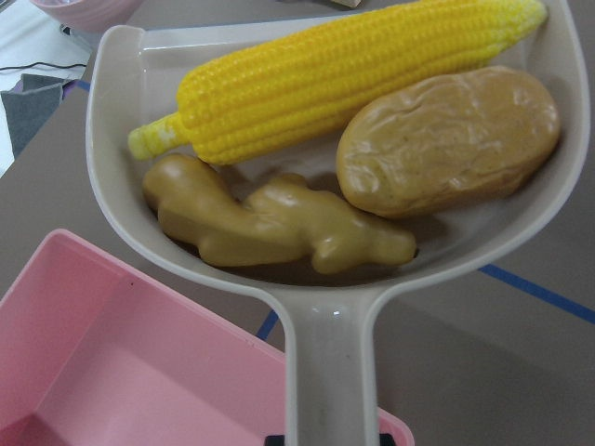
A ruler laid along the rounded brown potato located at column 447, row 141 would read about 3.3 inches.
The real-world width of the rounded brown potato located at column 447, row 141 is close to 1.9 inches.
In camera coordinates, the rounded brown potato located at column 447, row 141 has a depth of 6.1 inches.
